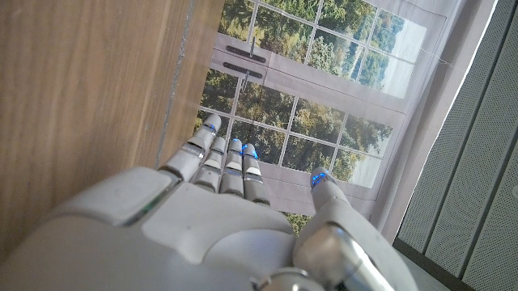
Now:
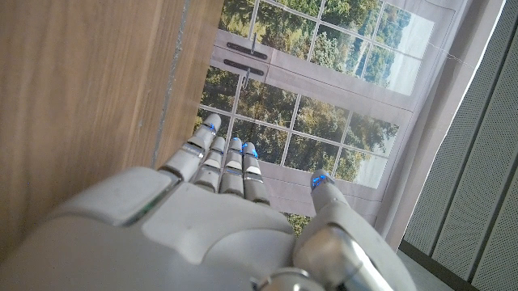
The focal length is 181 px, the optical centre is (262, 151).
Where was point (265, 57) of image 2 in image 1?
[263, 61]
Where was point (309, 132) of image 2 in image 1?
[306, 133]
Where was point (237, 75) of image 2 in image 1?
[236, 78]
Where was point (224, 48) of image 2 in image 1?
[224, 51]
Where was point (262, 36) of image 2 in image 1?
[261, 40]
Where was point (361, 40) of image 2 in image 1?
[356, 45]
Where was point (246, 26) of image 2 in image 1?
[245, 30]
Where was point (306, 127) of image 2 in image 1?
[303, 128]
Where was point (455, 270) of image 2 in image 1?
[447, 267]
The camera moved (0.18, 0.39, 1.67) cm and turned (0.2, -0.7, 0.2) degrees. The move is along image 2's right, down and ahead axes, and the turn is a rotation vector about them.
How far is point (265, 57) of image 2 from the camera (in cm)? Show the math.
Same point in image 1: (263, 61)
Lens distortion: small, but non-square pixels can throw off triangulation
Estimated depth ≈ 56.4 cm
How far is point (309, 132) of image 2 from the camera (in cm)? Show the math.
Same point in image 1: (306, 133)
Lens distortion: small
With the camera's turn undone = (306, 133) rotated by (-0.2, 0.7, -0.2) degrees = (308, 133)
Disparity in x = 308 - 309 = -1 px, too small to triangulate
Estimated depth ≈ 62.3 cm
